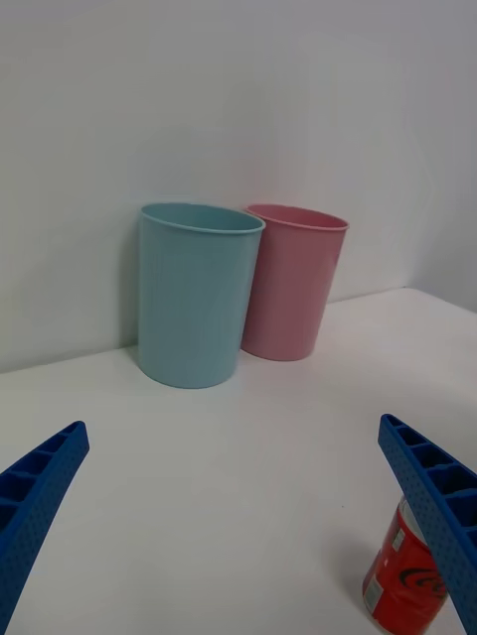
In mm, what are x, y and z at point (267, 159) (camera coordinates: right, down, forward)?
(50, -260, 631)

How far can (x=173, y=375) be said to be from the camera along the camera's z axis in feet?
1.705

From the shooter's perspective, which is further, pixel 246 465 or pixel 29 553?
pixel 246 465

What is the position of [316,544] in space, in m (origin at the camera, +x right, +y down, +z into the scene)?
(0.071, 0.201, 0.347)

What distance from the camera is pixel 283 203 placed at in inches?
27.12

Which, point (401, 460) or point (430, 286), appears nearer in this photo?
point (401, 460)

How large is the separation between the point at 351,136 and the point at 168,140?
37.2 centimetres

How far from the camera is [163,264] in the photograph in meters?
0.460

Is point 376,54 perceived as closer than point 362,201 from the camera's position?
Yes

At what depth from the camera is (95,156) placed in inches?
18.89

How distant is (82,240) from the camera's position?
0.511m

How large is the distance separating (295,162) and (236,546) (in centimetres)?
58.0

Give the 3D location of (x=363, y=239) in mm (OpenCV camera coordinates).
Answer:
(281, -179, 869)

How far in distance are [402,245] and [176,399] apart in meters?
0.740

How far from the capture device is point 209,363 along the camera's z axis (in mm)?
520

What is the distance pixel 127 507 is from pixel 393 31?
834 millimetres

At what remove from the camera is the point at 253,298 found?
0.601m

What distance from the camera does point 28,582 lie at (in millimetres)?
288

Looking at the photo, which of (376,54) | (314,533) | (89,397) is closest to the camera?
(314,533)

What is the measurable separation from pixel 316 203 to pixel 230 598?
0.638 meters

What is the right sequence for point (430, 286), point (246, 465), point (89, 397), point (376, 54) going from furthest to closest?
point (430, 286)
point (376, 54)
point (89, 397)
point (246, 465)

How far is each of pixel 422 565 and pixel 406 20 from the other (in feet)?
2.717

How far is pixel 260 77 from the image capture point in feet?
1.864
